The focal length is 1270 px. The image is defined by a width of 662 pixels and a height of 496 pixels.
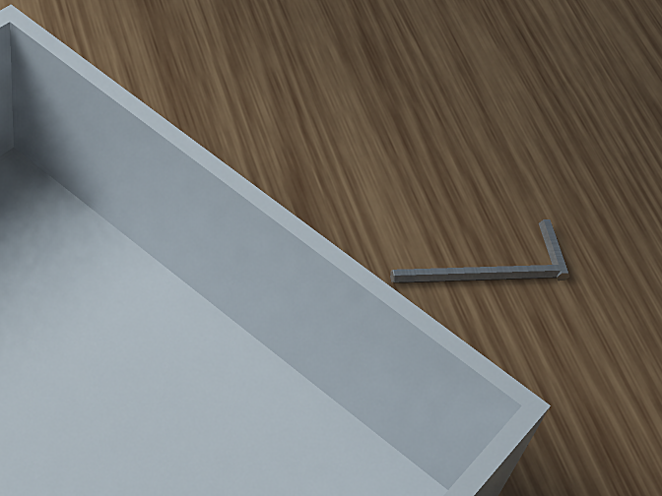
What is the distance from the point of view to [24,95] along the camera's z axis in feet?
1.708

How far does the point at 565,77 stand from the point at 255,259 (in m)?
0.242

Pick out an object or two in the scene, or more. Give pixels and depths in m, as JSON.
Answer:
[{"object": "hex key", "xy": [494, 272], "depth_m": 0.550}]

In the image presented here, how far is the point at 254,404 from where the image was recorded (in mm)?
491

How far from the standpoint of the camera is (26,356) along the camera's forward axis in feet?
1.598

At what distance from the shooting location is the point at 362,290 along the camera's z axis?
44.6cm

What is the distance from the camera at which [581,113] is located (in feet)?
2.072

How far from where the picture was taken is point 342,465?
481 millimetres

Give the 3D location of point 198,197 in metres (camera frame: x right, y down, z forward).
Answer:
(-0.050, -0.019, 0.480)

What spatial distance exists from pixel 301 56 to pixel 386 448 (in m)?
0.219

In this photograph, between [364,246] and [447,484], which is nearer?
[447,484]

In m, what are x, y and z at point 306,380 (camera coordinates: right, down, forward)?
(-0.010, 0.052, 0.502)

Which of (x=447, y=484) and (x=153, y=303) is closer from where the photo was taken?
(x=447, y=484)

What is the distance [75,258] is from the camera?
0.520m

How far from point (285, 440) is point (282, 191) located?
0.128 metres

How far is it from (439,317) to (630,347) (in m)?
0.084

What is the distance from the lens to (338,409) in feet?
1.629
